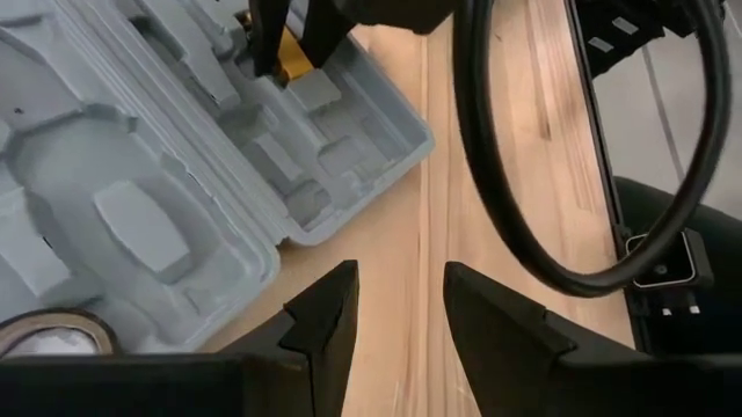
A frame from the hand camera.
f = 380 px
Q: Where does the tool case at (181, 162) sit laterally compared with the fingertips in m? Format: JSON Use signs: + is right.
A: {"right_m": -0.101}
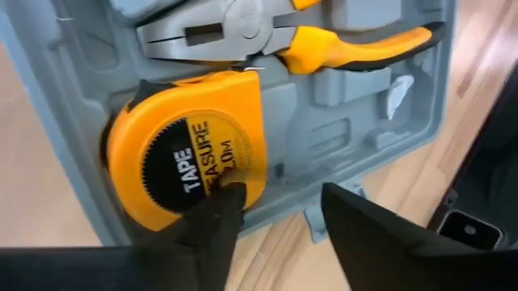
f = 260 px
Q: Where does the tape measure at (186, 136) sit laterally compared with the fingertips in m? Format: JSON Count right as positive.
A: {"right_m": -0.035}
